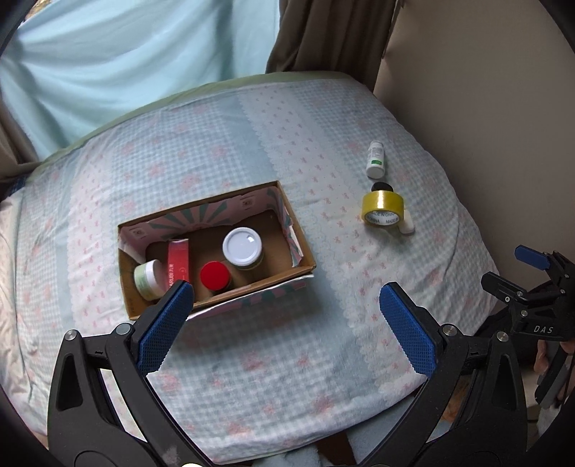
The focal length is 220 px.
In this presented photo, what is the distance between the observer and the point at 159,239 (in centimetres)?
39.5

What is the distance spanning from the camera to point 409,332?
7.4cm

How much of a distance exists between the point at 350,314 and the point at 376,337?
77 mm

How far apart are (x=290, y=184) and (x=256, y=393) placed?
445mm

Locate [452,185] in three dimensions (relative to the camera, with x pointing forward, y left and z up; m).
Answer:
(0.699, -0.659, 0.141)

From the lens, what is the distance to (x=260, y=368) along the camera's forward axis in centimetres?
33.2

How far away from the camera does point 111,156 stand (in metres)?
0.489

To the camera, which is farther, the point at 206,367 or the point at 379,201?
the point at 379,201

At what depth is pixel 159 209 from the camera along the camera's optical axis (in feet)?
1.451

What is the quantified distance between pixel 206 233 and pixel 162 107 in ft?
1.619

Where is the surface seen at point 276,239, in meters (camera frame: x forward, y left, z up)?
(0.443, 0.022, -0.037)

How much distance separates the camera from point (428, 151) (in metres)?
0.758

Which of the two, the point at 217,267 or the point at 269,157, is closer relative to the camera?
the point at 217,267

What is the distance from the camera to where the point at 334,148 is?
56.5 cm

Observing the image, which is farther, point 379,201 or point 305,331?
point 379,201

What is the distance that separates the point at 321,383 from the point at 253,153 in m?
0.531

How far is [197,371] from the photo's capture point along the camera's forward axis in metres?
0.314

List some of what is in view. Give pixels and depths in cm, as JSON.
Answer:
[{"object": "white-lidded jar", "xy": [242, 246], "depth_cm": 37.9}, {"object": "pale green cream jar", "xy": [147, 278], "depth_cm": 31.6}, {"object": "white bottle", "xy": [376, 160], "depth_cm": 51.1}, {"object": "cardboard box", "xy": [302, 253], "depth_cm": 35.5}, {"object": "yellow tape roll", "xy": [383, 208], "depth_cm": 40.9}, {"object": "red carton", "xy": [178, 260], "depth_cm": 36.4}]
